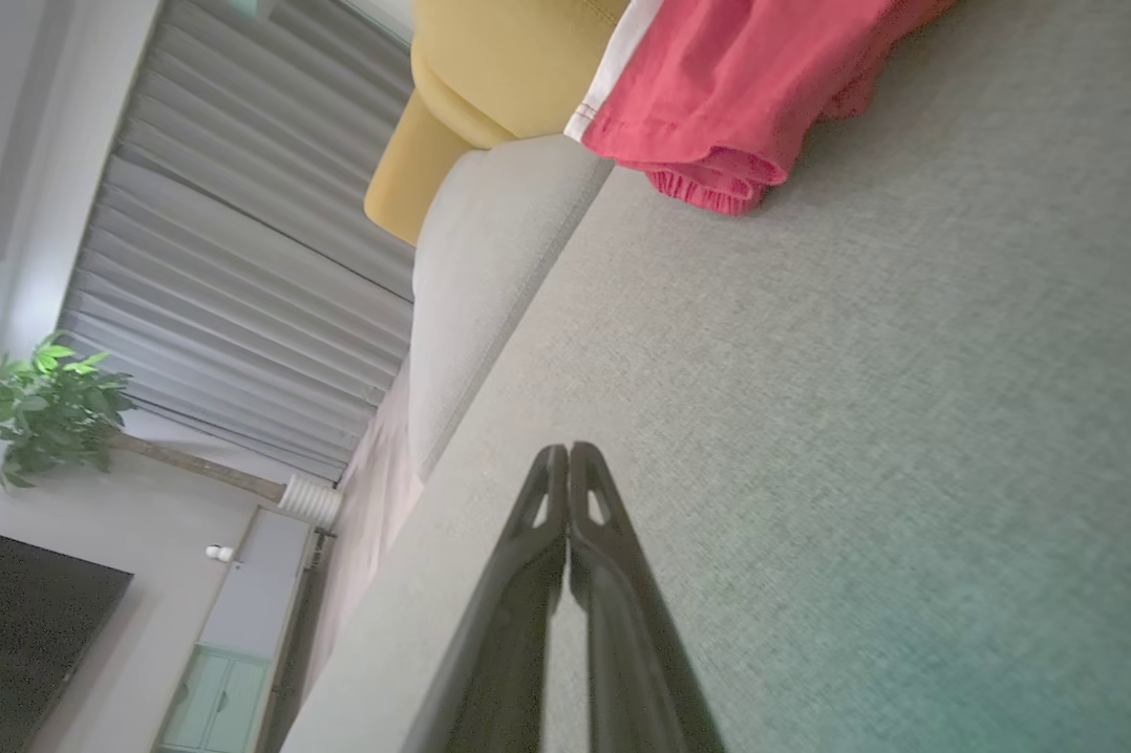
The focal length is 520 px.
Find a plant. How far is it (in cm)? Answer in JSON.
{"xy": [50, 410], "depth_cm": 278.3}
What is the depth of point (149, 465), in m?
3.28
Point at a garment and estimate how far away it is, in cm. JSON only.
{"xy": [732, 95], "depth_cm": 18.2}
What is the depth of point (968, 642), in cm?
11.0
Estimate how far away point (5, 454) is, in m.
2.69
